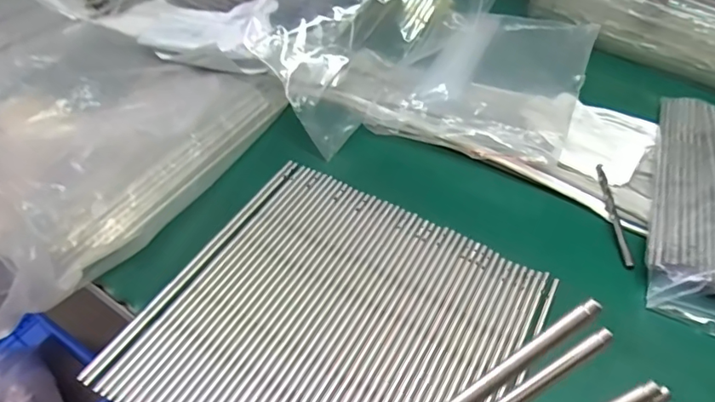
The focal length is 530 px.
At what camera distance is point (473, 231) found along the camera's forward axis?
48.9cm

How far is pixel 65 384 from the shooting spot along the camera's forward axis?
0.999 m

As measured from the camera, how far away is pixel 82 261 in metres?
0.402

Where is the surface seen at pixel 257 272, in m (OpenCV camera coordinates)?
(-0.084, 0.060, 0.445)

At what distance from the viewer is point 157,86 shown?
1.716ft

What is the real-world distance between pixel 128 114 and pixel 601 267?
0.429 m

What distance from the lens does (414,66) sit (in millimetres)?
586

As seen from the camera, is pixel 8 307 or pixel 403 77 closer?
pixel 8 307

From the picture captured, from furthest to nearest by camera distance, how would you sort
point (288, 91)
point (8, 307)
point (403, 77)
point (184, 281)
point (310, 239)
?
point (403, 77) → point (288, 91) → point (310, 239) → point (184, 281) → point (8, 307)

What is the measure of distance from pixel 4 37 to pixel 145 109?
272 mm

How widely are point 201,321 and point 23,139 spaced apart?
228 millimetres

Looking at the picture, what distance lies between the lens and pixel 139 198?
462mm

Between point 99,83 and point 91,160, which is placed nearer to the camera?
point 91,160

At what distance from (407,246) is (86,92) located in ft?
1.059

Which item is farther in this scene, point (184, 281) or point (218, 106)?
point (218, 106)

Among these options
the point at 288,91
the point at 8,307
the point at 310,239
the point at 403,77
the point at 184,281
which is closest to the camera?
the point at 8,307

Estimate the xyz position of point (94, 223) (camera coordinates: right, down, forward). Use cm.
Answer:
(-21.2, 1.8, 42.8)

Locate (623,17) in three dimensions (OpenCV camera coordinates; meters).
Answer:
(0.305, -0.211, 0.609)

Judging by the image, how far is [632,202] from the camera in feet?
1.545

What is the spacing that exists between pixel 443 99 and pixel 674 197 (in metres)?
0.229

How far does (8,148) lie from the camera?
459mm

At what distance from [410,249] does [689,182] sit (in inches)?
10.03

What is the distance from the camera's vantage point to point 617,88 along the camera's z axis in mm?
656
